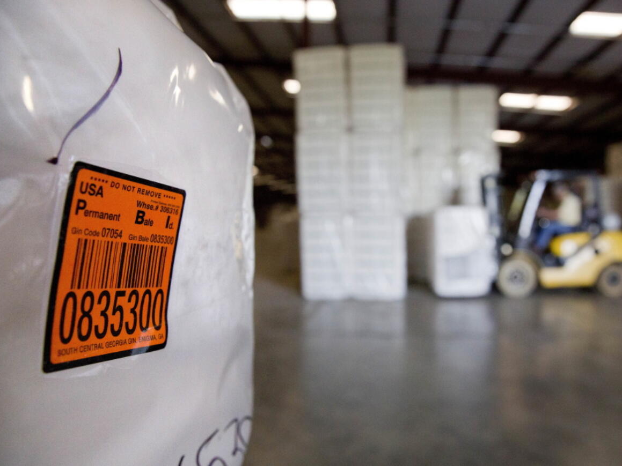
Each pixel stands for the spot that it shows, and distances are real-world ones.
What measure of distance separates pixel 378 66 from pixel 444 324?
316 centimetres

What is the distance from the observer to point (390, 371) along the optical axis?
2.59m

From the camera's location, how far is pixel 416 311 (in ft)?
14.5

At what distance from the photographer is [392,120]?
4.89 metres

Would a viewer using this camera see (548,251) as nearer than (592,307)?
No

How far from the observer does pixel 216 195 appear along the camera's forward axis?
2.98 feet

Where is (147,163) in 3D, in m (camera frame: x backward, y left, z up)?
(-0.68, 0.28, 0.12)

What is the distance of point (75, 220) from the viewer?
565 mm

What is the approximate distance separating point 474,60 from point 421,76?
3.63 feet

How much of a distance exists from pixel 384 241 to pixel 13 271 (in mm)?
4670

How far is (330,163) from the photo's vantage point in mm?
4977

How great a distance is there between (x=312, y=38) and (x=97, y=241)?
8.00 m

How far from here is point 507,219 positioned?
6.87 m

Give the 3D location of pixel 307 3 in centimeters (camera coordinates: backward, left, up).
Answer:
(-602, 5, 351)

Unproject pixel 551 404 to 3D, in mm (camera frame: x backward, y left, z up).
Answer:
(-2087, -1285, -917)

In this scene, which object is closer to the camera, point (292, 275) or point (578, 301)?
point (578, 301)

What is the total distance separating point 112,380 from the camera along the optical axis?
632 mm

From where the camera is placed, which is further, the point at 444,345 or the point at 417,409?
the point at 444,345

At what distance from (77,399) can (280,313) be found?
384cm

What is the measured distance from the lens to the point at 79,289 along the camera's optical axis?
0.59 metres

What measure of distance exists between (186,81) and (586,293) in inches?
252

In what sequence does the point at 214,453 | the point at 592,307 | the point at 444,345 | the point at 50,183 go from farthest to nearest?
1. the point at 592,307
2. the point at 444,345
3. the point at 214,453
4. the point at 50,183

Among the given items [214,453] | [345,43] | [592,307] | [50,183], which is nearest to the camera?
[50,183]
